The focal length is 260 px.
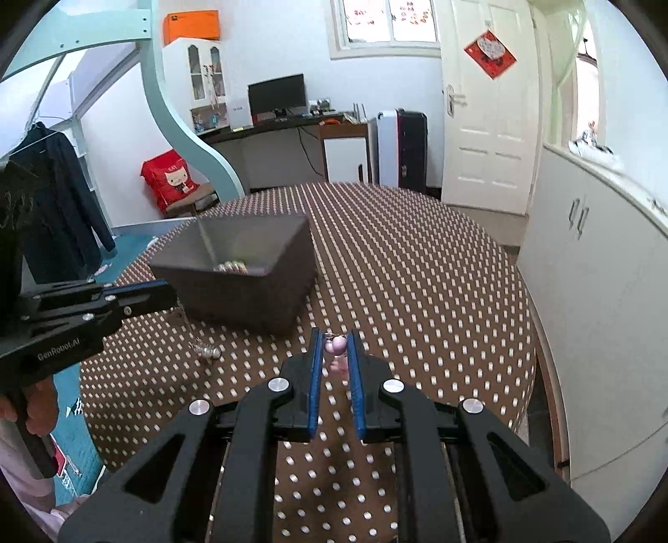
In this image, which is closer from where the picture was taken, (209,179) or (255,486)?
(255,486)

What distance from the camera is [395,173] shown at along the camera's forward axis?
5.373 feet

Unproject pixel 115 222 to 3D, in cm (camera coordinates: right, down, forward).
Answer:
(-147.5, -33.6, 125.0)

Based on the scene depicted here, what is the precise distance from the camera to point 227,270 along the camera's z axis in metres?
0.18

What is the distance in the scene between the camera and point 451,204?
79.12 inches

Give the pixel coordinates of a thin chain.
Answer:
[206, 351]

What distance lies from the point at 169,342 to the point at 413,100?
2175mm

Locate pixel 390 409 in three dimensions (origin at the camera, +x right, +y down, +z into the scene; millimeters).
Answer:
(18, 43, 72)

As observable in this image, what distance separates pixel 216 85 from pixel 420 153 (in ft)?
6.11

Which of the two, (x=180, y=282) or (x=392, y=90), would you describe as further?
(x=392, y=90)

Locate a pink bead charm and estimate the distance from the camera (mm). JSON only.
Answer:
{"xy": [337, 346], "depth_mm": 129}

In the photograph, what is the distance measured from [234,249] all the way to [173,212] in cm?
181.0

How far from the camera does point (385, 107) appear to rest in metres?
1.73

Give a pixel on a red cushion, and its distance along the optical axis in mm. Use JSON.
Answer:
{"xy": [167, 179], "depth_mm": 1502}

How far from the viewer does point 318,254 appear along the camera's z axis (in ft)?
1.01

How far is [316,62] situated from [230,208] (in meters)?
1.95

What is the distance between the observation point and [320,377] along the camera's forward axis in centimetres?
8.8

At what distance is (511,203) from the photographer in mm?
1807

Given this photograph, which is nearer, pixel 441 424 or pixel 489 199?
pixel 441 424

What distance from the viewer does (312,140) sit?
206.3cm
